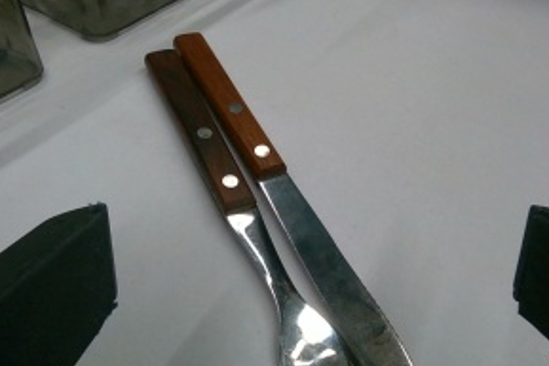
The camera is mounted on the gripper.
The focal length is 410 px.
Determine the physical width of the dark handle at x=223, y=177. Report lengths in meters.
About 0.013 m across.
What is the direct line distance between the dark handle at x=223, y=177 and the knife at x=367, y=332? Report lengths in meters.
0.072 m
What distance separates the dark handle at x=223, y=177 from the camera? Report lengths in meters.
0.151 m from the camera.
Please report the distance between the lens and the knife. Report lengths in meters.
Around 0.125 m.
